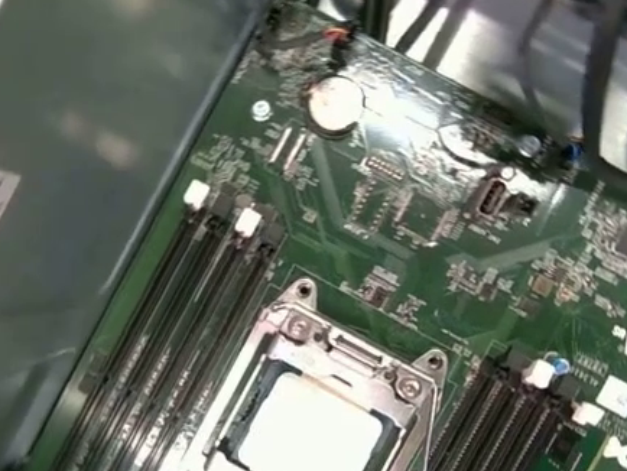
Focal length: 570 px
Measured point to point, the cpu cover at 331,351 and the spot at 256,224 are 2.1 inches apart.
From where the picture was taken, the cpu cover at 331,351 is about 8.2 inches away.
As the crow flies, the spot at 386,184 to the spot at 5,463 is 7.0 inches.
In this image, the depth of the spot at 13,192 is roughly 4.5 inches.
